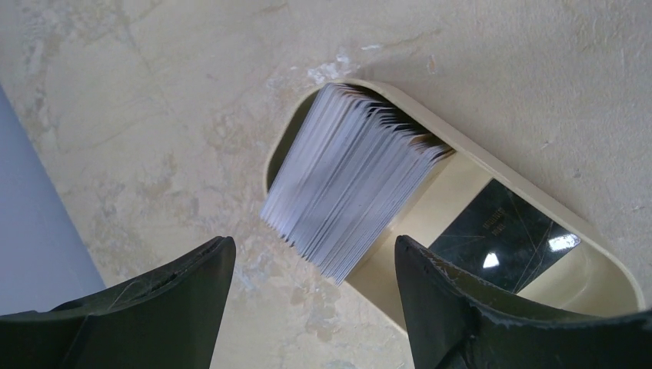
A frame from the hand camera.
Relative to the gripper, the cream oval tray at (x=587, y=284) is on the right.
The range from the camera to the cream oval tray is 17.7 centimeters.
